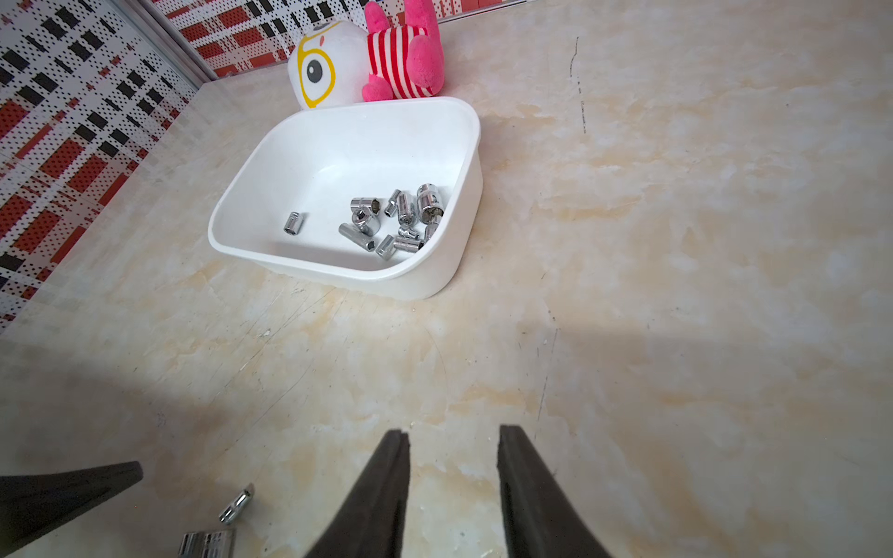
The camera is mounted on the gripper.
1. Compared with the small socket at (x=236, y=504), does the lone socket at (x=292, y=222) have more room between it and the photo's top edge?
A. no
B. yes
A
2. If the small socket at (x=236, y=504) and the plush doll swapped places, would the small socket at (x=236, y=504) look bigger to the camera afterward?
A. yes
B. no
B
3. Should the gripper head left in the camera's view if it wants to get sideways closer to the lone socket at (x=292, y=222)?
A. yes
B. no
A
